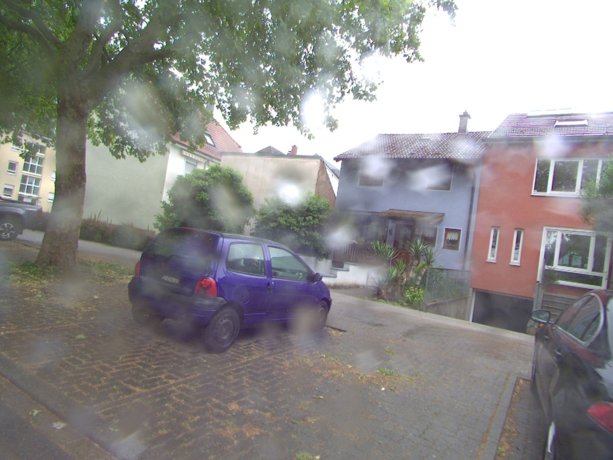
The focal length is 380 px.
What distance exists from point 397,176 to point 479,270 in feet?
18.5

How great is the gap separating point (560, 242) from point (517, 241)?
1510 millimetres

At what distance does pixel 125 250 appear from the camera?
55.4ft

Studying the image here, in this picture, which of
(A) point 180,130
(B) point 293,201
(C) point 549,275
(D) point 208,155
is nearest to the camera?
(A) point 180,130

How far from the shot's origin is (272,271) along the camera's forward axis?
17.7 ft

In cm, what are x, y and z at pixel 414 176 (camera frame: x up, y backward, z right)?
(240, -1756, 509)

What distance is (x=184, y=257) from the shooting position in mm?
4952

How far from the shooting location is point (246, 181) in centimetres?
2355

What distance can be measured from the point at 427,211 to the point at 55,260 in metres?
14.0

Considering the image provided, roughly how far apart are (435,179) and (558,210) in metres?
7.67

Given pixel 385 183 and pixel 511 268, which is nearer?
pixel 511 268

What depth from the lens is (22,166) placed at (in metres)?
48.1

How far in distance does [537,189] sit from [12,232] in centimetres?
2186

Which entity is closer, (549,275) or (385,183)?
(549,275)

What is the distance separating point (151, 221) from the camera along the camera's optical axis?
2692cm

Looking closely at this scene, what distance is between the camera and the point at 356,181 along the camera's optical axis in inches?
758

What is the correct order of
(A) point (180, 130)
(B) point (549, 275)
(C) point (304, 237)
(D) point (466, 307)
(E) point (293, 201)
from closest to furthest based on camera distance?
(A) point (180, 130)
(B) point (549, 275)
(D) point (466, 307)
(C) point (304, 237)
(E) point (293, 201)

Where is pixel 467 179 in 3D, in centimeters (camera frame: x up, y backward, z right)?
(212, -1622, 703)

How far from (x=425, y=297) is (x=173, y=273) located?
8.78 meters

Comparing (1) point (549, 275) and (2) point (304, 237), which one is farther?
(2) point (304, 237)

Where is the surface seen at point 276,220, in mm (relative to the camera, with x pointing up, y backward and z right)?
(439, -18055, -1400)

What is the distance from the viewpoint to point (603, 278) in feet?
42.5

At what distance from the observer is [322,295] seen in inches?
259
